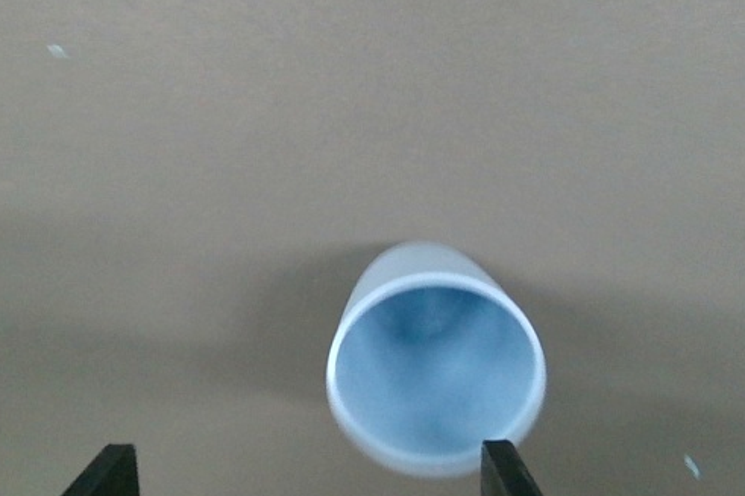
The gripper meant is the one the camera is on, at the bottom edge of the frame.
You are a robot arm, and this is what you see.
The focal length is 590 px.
Sideways and up-down adjustment to point the claw at the cup @ (424,328)?
Options: 50 mm left / 12 mm up | 50 mm right / 12 mm up
50 mm right / 12 mm up

Measured only along the gripper's pointing direction, how far away from the fingertips is the cup @ (424,328)?
Options: 97 mm | 237 mm | 151 mm | 62 mm
151 mm

